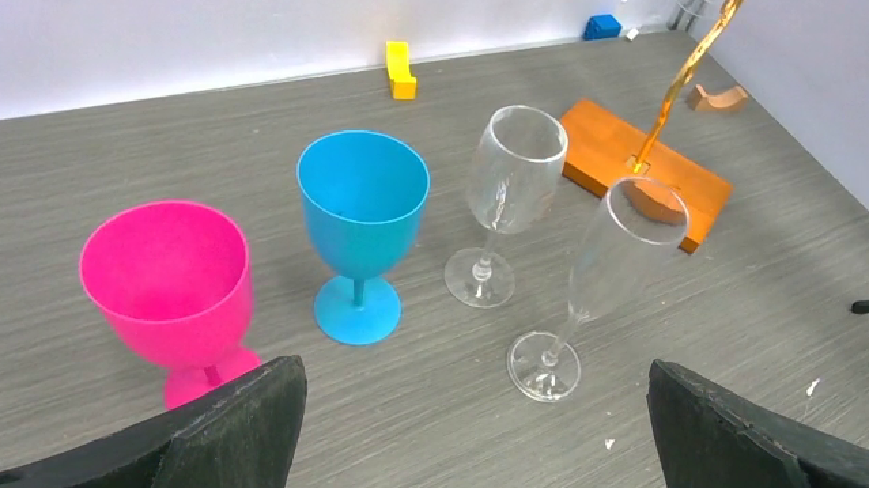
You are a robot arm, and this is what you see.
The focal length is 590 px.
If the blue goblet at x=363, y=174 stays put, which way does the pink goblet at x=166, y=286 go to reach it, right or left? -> right
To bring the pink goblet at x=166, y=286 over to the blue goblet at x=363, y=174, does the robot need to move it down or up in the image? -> up
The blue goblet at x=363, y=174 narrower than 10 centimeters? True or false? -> True
